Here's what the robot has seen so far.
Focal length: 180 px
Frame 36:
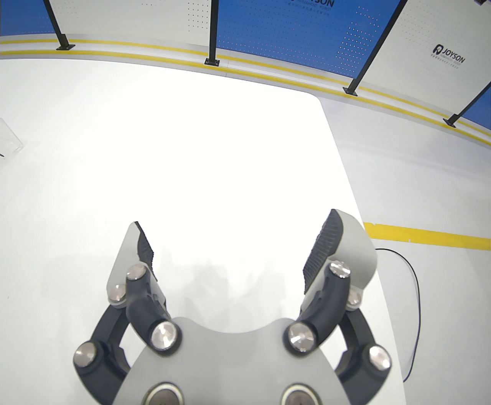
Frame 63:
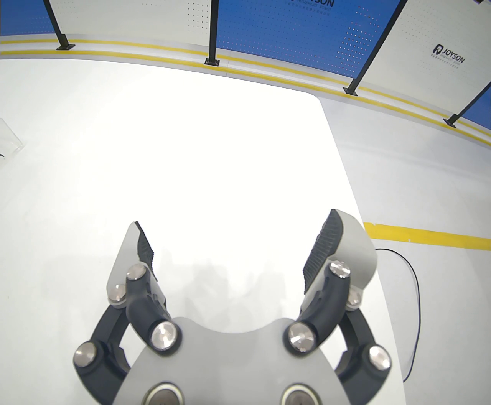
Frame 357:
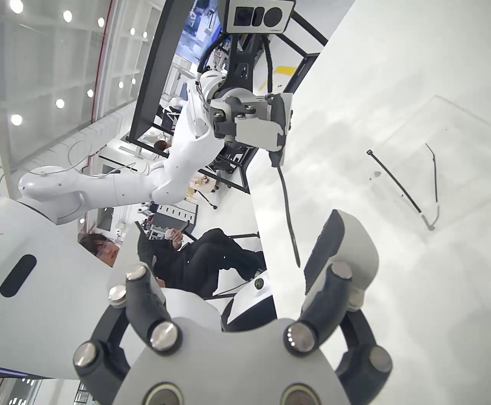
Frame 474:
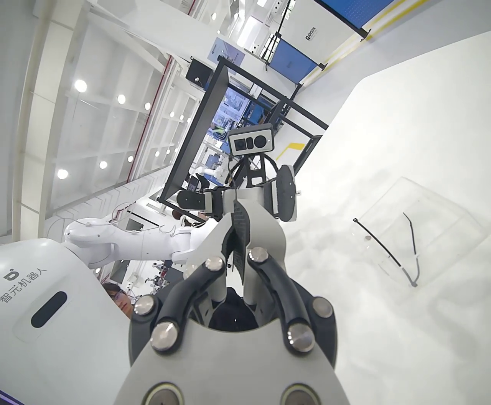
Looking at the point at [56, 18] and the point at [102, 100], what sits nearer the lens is the point at [56, 18].
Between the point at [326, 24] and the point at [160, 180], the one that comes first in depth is the point at [326, 24].
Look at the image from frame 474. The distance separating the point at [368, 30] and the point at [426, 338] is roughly 2.79 m.
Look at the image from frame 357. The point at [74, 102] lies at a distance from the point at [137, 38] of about 2.06 m.
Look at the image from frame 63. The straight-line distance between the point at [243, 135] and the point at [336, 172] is 0.15 m.
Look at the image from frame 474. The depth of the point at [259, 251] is 0.09 m.
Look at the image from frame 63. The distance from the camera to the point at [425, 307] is 0.89 m.
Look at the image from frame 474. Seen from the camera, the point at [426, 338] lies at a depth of 0.16 m.
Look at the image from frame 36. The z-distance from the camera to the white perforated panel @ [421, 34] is 1.50 m.
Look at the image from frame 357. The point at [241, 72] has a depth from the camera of 0.23 m.
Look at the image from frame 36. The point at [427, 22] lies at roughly 1.42 m from the camera.
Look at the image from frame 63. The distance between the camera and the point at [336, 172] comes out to 0.28 m.
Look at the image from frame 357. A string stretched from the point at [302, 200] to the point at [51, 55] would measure 4.47 m.
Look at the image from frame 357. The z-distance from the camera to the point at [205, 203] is 2.22 m.
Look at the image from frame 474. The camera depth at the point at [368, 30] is 1.81 m.
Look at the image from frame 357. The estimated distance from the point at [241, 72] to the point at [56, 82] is 4.59 m.
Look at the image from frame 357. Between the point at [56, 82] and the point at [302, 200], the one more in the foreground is the point at [302, 200].
